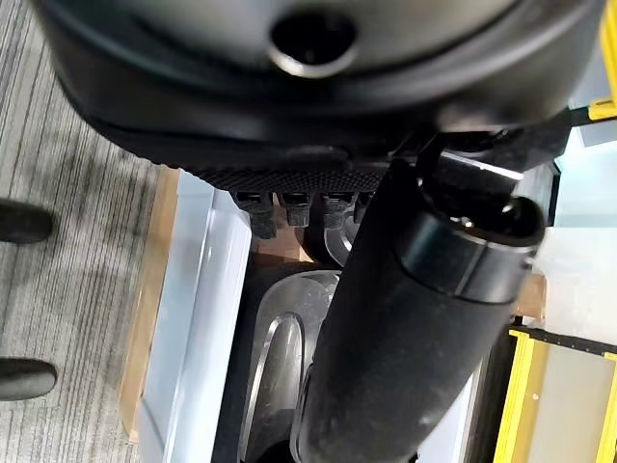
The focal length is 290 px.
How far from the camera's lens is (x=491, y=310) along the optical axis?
0.062 m

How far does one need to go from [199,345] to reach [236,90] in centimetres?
18.1

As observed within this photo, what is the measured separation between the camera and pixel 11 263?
1.516 feet

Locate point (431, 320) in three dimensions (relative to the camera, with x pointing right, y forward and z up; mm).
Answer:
(24, 64, -16)

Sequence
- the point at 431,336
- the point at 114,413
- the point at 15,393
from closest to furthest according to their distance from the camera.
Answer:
the point at 431,336 < the point at 15,393 < the point at 114,413

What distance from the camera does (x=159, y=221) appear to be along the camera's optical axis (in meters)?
0.551

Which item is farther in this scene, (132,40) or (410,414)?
(410,414)

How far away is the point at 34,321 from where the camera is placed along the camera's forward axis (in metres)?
0.485

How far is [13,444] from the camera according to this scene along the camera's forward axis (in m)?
0.477

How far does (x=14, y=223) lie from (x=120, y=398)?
14.40 inches

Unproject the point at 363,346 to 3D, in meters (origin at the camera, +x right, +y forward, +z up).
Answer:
(0.010, 0.072, -0.025)

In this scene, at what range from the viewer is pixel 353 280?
0.240ft

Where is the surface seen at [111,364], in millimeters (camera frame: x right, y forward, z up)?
(-404, 559, -225)

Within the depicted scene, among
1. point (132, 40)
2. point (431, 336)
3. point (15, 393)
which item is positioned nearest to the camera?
point (132, 40)

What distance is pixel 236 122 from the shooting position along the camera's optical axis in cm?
5.3

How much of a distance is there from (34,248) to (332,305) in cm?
62.3

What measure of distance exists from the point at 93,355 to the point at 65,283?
0.473 feet

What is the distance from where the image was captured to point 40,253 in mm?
484

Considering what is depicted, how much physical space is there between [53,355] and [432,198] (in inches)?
27.26

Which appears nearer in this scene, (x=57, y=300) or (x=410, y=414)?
(x=410, y=414)

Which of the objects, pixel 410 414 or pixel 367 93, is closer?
pixel 367 93

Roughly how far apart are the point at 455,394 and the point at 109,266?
63.8cm

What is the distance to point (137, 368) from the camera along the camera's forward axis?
1.762 ft
